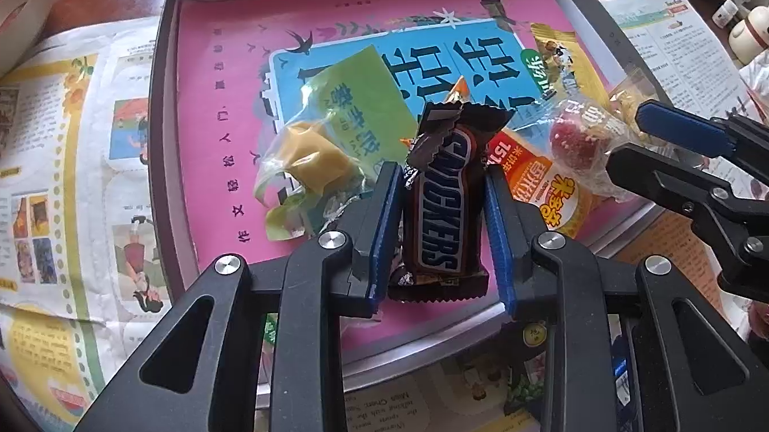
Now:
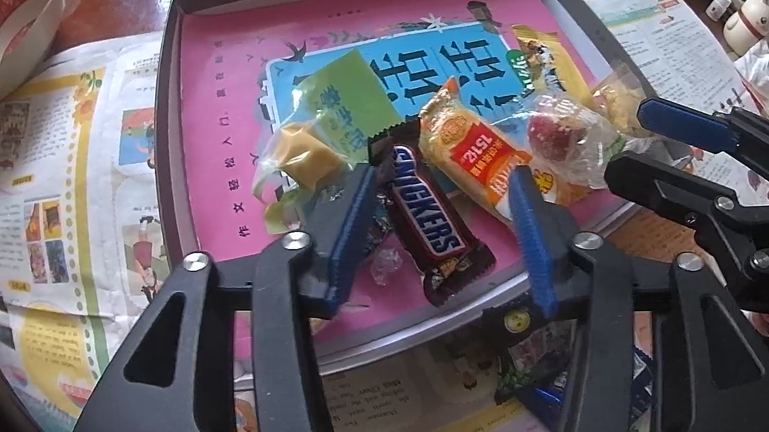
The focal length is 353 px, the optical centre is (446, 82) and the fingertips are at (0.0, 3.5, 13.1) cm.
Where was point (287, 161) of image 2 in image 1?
[293, 161]
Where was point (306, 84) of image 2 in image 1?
[317, 80]
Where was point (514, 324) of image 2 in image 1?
[532, 338]
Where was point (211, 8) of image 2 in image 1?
out of view
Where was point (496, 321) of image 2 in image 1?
[515, 335]
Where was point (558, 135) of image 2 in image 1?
[585, 144]
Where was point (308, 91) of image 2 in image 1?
[319, 88]
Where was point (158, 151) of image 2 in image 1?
[152, 146]
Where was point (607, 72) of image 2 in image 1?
[622, 77]
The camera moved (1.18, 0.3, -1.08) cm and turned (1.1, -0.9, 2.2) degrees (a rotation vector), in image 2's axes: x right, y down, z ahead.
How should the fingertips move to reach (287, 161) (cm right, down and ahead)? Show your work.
Match in image 1: (293, 161)
Lens distortion: too large to triangulate
Depth by eye ≈ 14.0 cm
Right of the camera ≈ -6.9 cm
Down from the camera ≈ 3.4 cm
From the fingertips = (right, down, depth) − fingertips = (-6.9, 3.4, 14.0) − (0.0, 3.5, 13.1) = (-6.9, -0.1, 0.9) cm
If I closed now, would that point be between the fingertips? no
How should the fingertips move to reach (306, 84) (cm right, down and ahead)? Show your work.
Match in image 1: (317, 80)
Lens distortion: too large to triangulate
Depth by eye ≈ 16.7 cm
Right of the camera ≈ -7.0 cm
Down from the camera ≈ 0.1 cm
From the fingertips = (right, down, depth) − fingertips = (-7.0, 0.1, 16.7) − (0.0, 3.5, 13.1) = (-7.0, -3.4, 3.6) cm
If I closed now, would that point be between the fingertips? no
